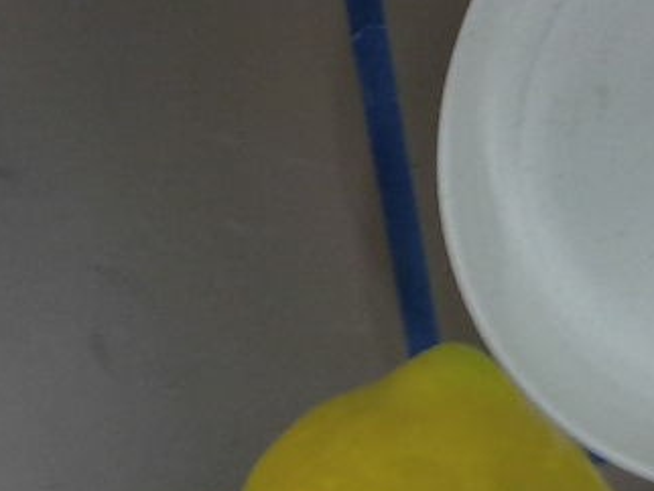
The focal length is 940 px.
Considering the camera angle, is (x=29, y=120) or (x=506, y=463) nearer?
(x=506, y=463)

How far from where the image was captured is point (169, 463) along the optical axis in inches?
11.25

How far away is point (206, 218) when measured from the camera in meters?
0.27

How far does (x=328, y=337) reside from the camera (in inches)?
10.91

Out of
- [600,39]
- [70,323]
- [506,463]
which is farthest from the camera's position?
[70,323]

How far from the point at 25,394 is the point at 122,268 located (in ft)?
0.16

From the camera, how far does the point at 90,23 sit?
25.2 centimetres

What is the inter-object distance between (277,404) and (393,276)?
0.05m

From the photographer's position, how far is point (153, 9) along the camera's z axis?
0.25 meters

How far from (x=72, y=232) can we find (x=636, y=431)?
0.17 meters

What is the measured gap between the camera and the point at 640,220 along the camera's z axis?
10.47 inches

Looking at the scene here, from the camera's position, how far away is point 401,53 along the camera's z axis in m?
0.26

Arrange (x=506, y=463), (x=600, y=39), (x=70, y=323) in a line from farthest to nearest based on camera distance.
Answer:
(x=70, y=323) → (x=600, y=39) → (x=506, y=463)

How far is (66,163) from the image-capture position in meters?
0.26

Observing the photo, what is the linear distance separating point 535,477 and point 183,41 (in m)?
0.17

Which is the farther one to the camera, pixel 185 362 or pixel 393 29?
pixel 185 362

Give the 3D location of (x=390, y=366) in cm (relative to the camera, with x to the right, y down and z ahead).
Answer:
(1.9, 3.6, 28.0)

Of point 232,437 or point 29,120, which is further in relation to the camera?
point 232,437

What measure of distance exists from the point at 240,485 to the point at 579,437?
102 millimetres

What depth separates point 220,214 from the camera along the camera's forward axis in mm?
267

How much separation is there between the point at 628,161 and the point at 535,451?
15.8 centimetres

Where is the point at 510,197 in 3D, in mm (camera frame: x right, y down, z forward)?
(51, -13, 260)

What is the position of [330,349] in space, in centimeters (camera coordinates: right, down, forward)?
(0.1, 3.1, 27.8)
